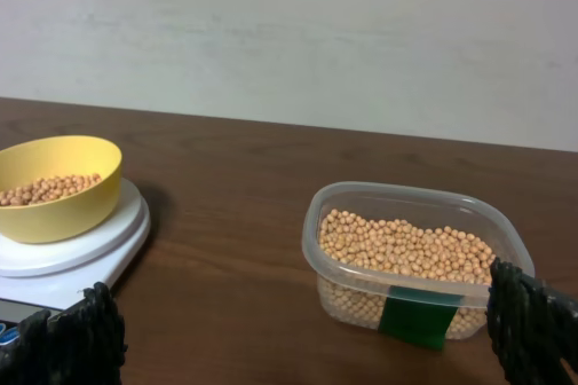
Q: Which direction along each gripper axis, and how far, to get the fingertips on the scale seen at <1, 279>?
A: 22.6 cm to the left, 11.7 cm down, 15.4 cm forward
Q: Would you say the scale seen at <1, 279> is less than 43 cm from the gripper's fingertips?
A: Yep
